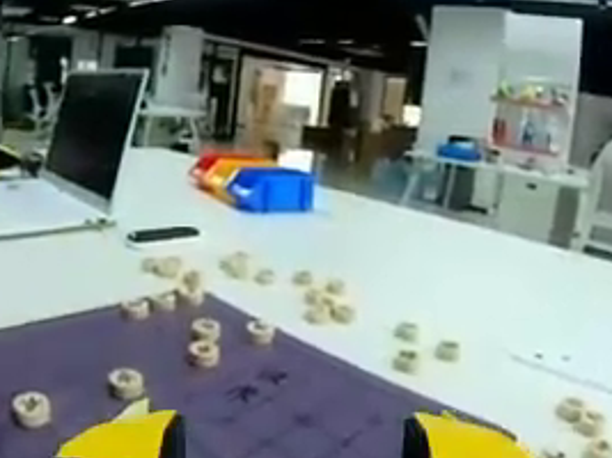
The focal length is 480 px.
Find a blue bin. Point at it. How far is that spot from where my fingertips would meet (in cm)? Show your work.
Where the fingertips would meet: pixel (335, 390), depth ≈ 12.8 cm
Blue bin: pixel (260, 188), depth ≈ 98.2 cm
Forward = object depth − fingertip depth = 98.2 − 12.8 = 85.4 cm
Right of the fingertips ≈ -8.3 cm
Down from the fingertips ≈ -6.4 cm
Distance = √(forward² + right² + down²) = √(85.4² + (-8.3)² + (-6.4)²) = 86.0 cm
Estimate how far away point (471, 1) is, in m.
4.912
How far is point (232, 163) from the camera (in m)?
1.128
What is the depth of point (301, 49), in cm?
531.7
